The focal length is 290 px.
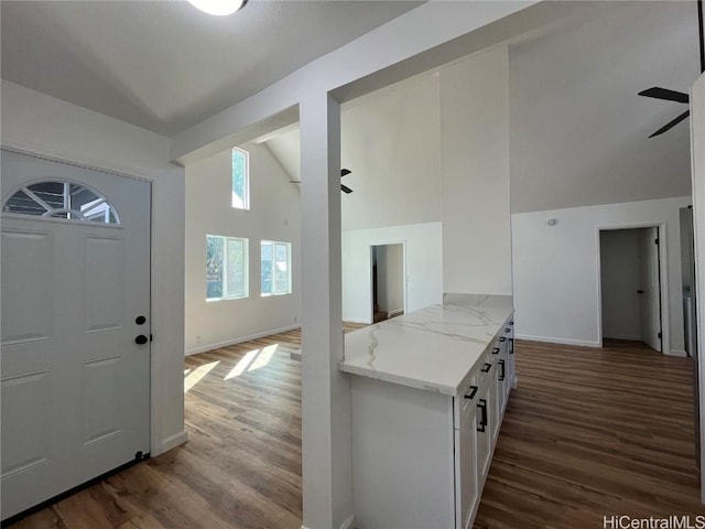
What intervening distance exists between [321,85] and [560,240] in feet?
17.5

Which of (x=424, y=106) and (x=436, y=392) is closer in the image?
(x=436, y=392)

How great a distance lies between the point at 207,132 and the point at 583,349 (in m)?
5.92

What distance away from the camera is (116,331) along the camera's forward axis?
2047 millimetres

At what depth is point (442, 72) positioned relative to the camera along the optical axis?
3441 mm

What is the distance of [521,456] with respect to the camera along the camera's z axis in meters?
2.13

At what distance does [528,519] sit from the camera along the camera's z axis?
1596 millimetres

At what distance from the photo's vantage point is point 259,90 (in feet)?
5.58

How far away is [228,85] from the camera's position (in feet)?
5.49

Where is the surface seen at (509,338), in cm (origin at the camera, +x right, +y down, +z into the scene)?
(153, 73, 285)

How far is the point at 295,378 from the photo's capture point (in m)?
3.82

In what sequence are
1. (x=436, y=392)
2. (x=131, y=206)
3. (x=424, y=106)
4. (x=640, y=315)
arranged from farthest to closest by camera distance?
(x=640, y=315), (x=424, y=106), (x=131, y=206), (x=436, y=392)

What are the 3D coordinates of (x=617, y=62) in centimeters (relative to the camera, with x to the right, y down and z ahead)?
(275, -210, 303)

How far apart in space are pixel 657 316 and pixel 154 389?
22.2ft

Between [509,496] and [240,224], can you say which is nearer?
[509,496]

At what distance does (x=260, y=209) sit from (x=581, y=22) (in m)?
5.45

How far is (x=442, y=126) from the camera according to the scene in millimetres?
3539

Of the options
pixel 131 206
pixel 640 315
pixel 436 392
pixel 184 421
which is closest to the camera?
pixel 436 392

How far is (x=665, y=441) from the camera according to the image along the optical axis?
227 centimetres

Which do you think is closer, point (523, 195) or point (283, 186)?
point (523, 195)

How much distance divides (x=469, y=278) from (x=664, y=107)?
2949 mm

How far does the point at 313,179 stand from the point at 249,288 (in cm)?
487

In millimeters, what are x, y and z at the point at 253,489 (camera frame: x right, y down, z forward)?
(-630, 1439, 1864)
